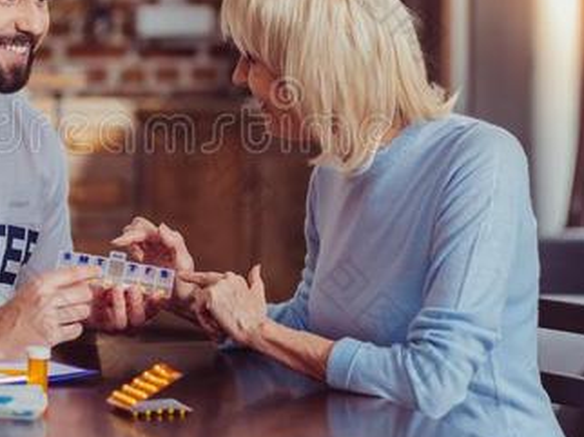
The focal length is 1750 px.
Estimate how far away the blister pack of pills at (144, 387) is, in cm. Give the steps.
Edges: (114, 410), (187, 405)
Real size: about 8.0 cm
Apparent size = sqrt((187 - 114)^2 + (410 - 405)^2) = 73 px
Depth = focal length * real size / apparent size = 1750 * 8.0 / 73 = 191.8 cm
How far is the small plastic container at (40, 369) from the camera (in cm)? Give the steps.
Edges: (47, 346), (43, 390)
Real size: about 4.9 cm
Apparent size = sqrt((47 - 43)^2 + (390 - 346)^2) = 44 px
Depth = focal length * real size / apparent size = 1750 * 4.9 / 44 = 194.9 cm
